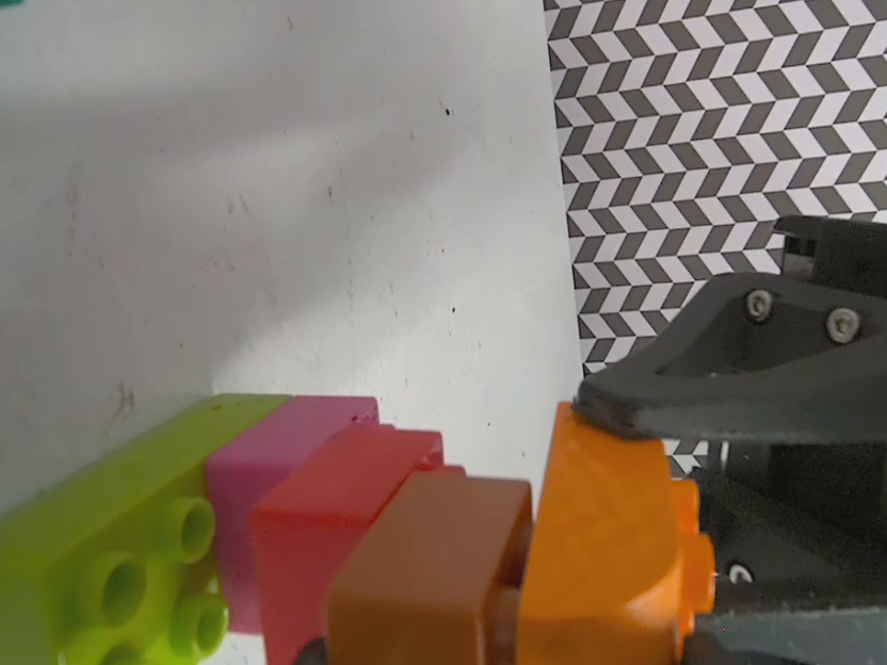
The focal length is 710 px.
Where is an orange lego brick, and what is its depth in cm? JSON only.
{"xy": [423, 595], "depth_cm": 7.7}
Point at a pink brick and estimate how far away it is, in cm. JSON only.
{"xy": [288, 435], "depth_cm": 13.2}
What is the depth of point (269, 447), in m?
0.128
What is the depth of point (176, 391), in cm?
14.7
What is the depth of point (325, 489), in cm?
11.1
